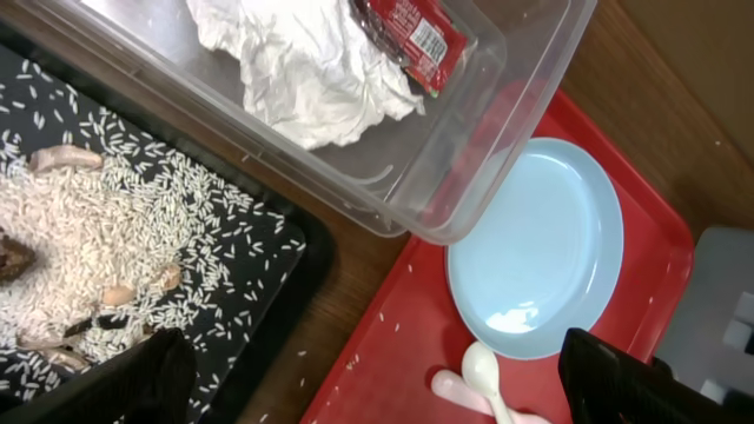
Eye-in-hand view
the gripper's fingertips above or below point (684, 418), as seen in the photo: above
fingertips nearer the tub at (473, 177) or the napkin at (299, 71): tub
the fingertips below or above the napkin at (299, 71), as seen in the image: below
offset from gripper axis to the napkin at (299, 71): left: 4.9 cm and up: 4.7 cm
